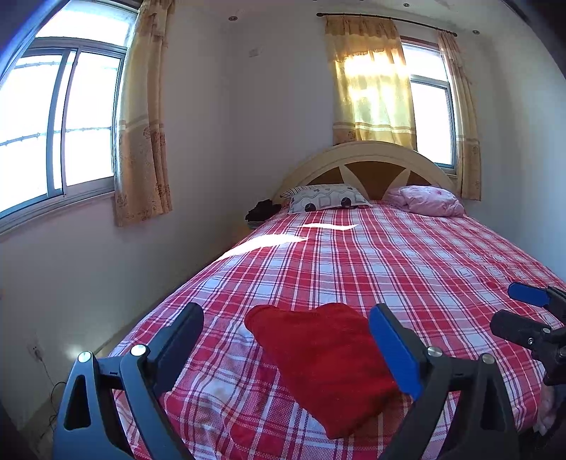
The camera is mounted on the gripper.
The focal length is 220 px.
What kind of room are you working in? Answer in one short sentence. I am in a bedroom.
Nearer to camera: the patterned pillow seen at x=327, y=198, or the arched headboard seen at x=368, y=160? patterned pillow
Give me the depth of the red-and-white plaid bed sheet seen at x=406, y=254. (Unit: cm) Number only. 72.5
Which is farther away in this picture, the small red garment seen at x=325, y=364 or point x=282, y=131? point x=282, y=131
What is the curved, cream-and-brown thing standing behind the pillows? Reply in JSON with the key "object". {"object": "headboard"}
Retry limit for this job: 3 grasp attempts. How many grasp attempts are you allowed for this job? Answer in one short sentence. I am allowed 3 grasp attempts.
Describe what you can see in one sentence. A red piece of fabric lies on a bed with a red-and-white plaid cover, with pillows at the far end, curtained windows around it, and dark and blue gripper parts in the foreground.
